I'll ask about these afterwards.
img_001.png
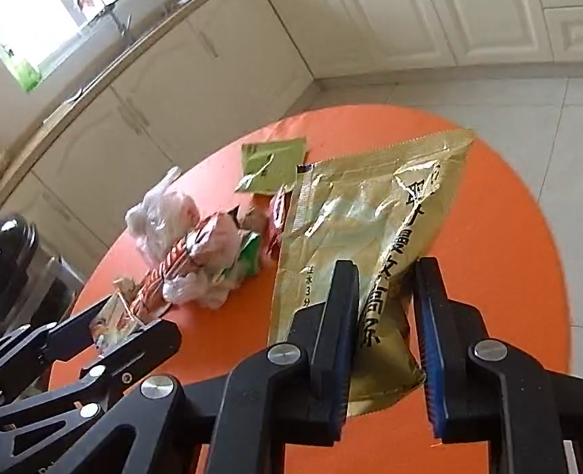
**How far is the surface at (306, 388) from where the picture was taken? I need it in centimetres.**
8

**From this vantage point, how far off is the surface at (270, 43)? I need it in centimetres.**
183

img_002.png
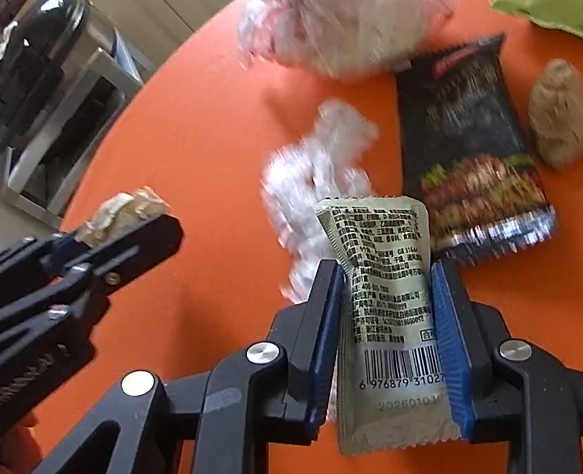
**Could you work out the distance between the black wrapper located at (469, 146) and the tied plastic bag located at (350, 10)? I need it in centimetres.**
7

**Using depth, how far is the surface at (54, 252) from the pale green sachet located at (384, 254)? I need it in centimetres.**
16

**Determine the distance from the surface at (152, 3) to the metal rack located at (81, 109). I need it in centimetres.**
66

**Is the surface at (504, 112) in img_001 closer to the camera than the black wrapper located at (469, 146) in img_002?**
no

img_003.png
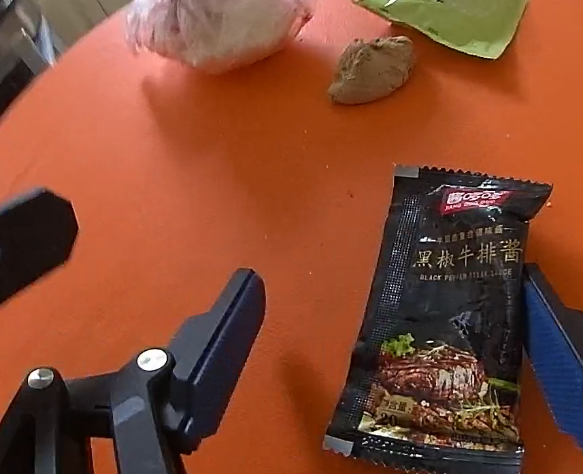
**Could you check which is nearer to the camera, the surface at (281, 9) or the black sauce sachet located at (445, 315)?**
black sauce sachet located at (445, 315)

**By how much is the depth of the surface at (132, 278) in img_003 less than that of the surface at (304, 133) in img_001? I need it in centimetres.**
32

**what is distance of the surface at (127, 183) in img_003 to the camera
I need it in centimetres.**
19

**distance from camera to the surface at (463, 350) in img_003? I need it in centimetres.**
9

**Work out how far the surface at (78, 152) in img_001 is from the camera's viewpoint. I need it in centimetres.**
139

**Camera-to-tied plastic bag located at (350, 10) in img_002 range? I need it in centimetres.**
15

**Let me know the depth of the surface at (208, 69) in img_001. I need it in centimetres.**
166

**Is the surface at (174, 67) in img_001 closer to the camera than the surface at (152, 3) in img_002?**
no

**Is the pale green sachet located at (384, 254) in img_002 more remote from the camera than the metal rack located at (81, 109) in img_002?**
no

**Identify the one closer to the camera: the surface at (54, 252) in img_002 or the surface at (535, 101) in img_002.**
surface at (535, 101) in img_002

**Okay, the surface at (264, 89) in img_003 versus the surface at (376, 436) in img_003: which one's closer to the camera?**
surface at (376, 436) in img_003

